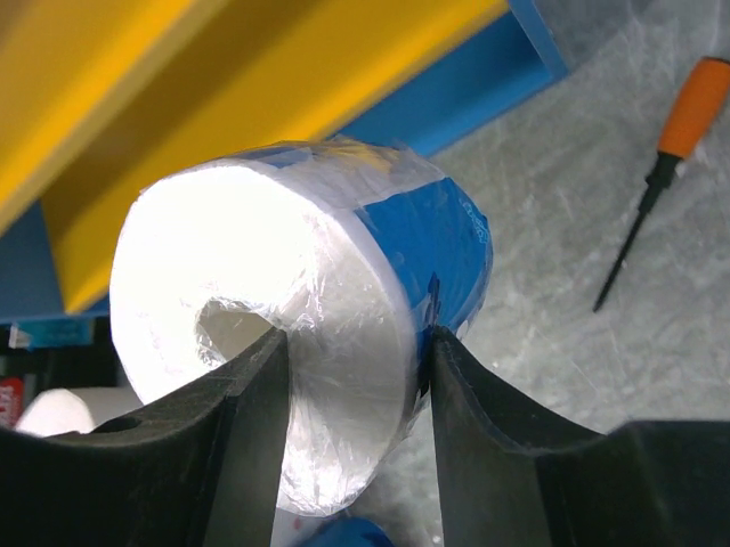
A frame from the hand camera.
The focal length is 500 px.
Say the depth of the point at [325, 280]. 126 millimeters
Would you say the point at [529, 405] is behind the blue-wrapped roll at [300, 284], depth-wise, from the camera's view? No
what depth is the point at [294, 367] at 139 millimeters
